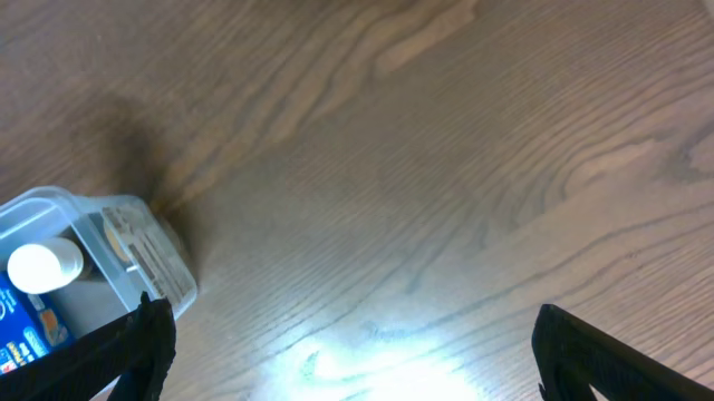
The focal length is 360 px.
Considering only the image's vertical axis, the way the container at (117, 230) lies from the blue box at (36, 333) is up.
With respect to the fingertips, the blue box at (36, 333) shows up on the left side of the frame.
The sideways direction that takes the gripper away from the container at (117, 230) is right.
